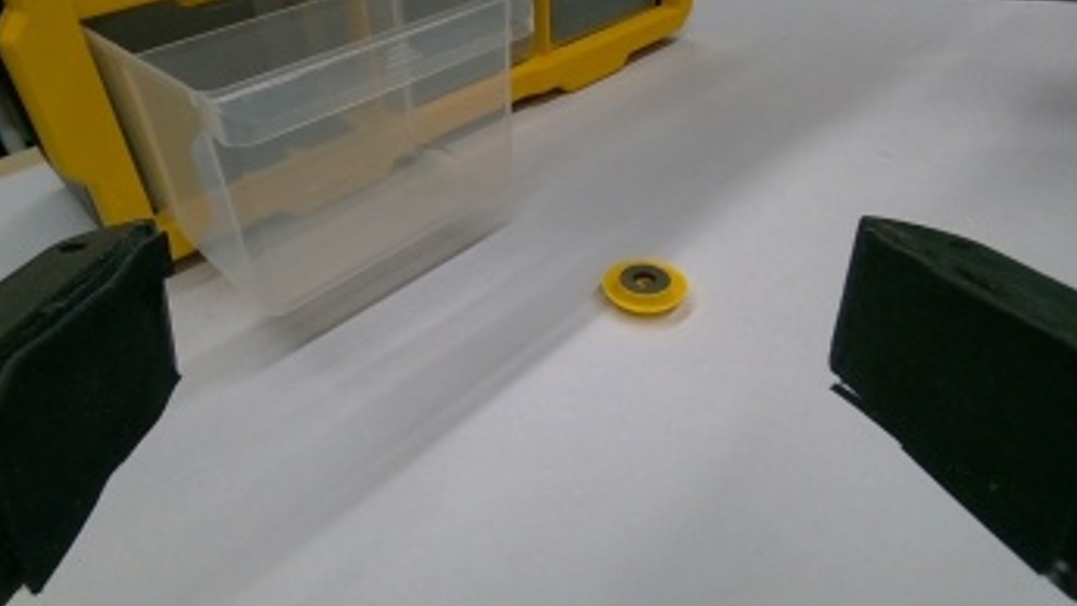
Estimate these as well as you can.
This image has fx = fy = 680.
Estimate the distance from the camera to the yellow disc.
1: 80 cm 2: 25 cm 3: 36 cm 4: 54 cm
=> 2: 25 cm
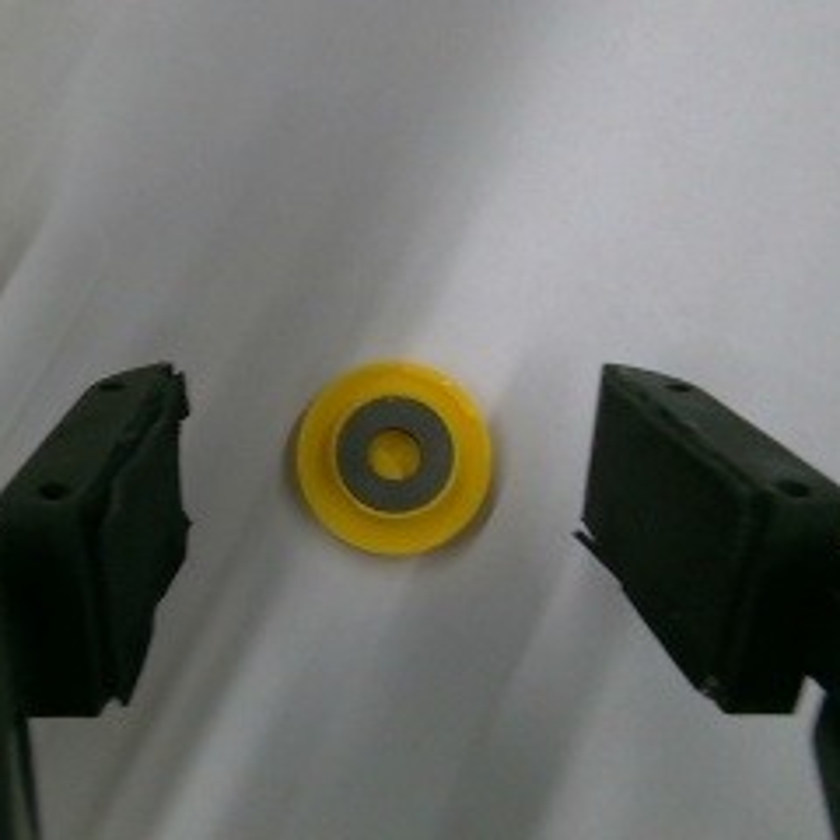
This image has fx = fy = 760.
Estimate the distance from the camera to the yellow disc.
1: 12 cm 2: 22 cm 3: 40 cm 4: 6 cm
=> 1: 12 cm
